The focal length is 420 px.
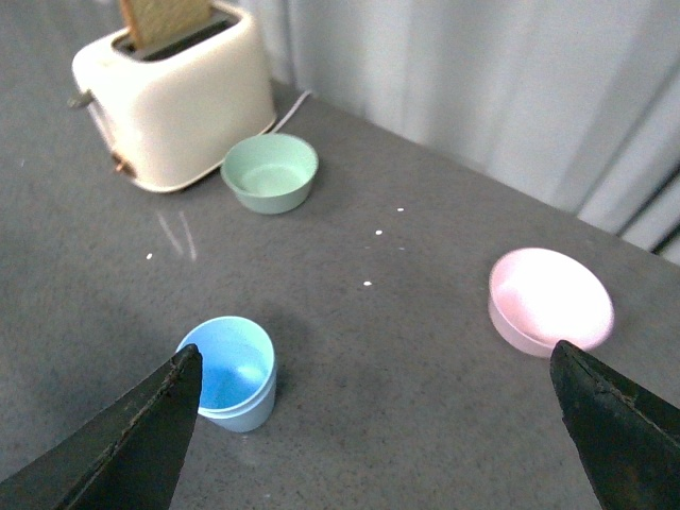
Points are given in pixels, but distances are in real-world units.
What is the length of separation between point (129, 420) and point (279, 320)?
0.38 m

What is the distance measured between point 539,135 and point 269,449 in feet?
1.53

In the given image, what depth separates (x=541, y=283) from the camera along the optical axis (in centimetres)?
47.6

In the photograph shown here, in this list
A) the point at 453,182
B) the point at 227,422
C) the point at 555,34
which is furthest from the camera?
the point at 453,182

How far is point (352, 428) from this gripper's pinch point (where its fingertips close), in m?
0.31

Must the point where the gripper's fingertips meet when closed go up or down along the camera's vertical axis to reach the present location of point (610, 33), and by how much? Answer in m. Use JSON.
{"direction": "up", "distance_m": 0.241}

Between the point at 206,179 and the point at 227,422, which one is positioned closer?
the point at 227,422

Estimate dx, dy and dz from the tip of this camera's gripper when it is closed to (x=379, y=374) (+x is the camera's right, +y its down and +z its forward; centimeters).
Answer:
(3.1, 9.1, 31.7)

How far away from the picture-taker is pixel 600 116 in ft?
1.50

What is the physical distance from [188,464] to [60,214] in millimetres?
365

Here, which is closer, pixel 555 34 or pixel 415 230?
pixel 555 34

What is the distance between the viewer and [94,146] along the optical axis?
61.1 cm

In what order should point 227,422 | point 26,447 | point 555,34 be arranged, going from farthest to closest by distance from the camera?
point 555,34, point 26,447, point 227,422

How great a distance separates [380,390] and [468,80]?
0.40m

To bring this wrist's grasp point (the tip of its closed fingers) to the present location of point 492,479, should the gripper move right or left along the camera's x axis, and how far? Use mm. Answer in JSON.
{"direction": "right", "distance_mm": 124}

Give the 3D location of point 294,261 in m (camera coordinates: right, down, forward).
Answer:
(-0.053, 0.002, 0.498)

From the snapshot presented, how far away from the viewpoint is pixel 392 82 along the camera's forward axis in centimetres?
59.9

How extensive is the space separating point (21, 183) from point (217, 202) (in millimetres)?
268

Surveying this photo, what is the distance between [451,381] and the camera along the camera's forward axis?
1.362ft

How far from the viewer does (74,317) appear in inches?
17.41

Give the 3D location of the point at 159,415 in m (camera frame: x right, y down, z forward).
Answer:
(-0.034, 0.029, 0.079)

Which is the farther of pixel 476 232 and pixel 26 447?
pixel 476 232

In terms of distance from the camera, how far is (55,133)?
2.056 ft

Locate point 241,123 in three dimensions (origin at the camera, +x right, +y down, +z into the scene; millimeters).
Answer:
(-132, -183, 566)

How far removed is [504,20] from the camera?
0.46 m

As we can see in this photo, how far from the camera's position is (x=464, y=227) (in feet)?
1.77

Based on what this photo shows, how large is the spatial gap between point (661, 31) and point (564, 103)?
104 millimetres
